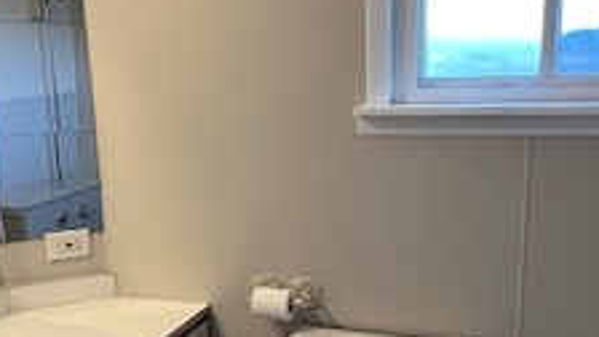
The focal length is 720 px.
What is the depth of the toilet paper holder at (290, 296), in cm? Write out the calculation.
Endpoints: (250, 296), (323, 298)
Real size ≈ 20.5 cm
Size in pixels = sqrt((323 - 250)^2 + (298 - 296)^2) = 73 px
Depth = focal length * real size / size in pixels = 720 * 20.5 / 73 = 202.2 cm
